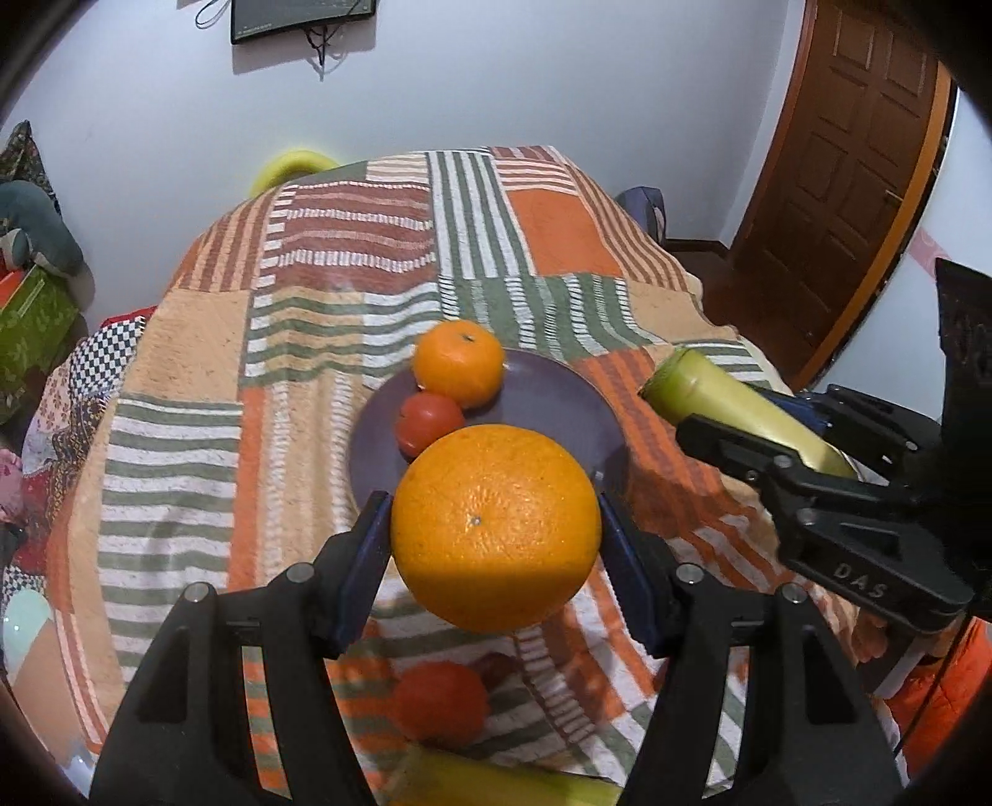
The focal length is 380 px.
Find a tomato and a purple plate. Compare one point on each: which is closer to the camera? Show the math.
Tomato: pixel (428, 415), depth ≈ 23.4 cm
Purple plate: pixel (545, 395), depth ≈ 29.3 cm
Depths: 23.4 < 29.3
Answer: tomato
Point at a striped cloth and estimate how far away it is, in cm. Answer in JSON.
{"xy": [215, 474], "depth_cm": 22.2}
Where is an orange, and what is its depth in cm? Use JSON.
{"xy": [494, 510], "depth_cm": 9.2}
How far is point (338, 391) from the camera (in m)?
0.273
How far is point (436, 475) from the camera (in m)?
0.100
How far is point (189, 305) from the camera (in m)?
0.267
